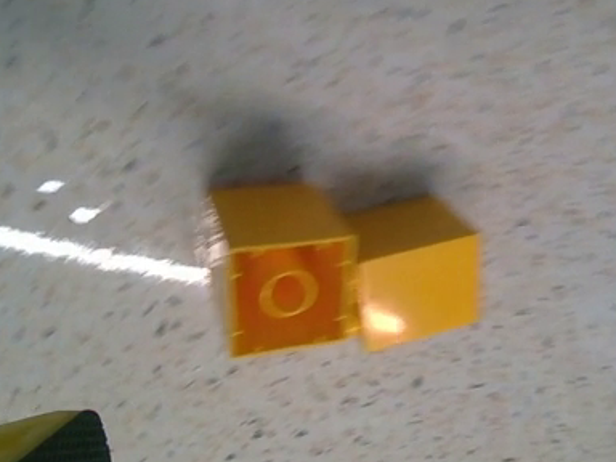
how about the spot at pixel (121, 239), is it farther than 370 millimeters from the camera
no
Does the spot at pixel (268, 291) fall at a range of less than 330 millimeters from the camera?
yes
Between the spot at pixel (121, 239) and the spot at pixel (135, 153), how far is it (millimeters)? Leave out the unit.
26
